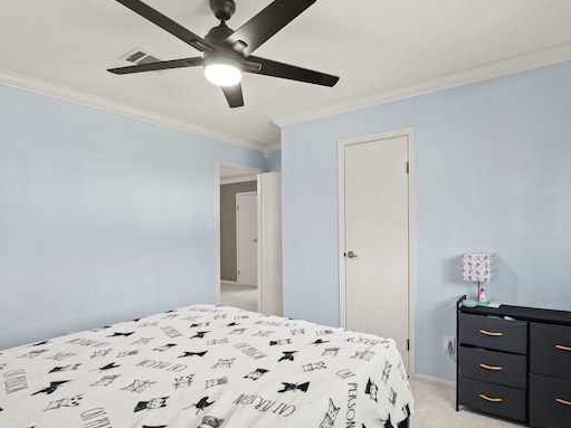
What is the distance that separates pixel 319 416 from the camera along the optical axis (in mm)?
1207

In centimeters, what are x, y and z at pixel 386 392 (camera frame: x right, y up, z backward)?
(47, -82, -155)

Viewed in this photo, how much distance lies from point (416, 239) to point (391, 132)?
1.00 metres

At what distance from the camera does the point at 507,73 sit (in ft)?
8.01

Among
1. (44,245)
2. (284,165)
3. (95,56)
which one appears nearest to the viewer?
(95,56)

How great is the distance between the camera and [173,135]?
13.2 feet

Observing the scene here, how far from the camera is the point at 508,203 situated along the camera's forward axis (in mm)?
2437

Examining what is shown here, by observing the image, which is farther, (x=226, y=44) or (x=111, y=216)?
(x=111, y=216)

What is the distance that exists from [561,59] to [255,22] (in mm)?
2183

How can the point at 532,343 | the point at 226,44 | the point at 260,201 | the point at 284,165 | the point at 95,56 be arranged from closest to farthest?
the point at 226,44, the point at 532,343, the point at 95,56, the point at 284,165, the point at 260,201

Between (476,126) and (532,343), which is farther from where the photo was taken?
(476,126)

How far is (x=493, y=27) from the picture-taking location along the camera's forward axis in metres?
2.00

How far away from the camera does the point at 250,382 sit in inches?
54.7

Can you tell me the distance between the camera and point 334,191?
11.3 feet

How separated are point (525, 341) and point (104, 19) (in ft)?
10.6

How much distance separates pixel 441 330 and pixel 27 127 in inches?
148

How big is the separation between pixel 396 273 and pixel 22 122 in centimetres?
335

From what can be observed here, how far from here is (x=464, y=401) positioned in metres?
2.32

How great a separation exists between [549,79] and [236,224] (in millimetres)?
6176

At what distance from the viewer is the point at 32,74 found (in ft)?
9.32

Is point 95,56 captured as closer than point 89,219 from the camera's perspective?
Yes

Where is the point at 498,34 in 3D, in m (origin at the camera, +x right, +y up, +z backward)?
(1.37, 1.15, -2.07)

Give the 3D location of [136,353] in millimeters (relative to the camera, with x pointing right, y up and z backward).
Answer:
(-732, -694, -1774)
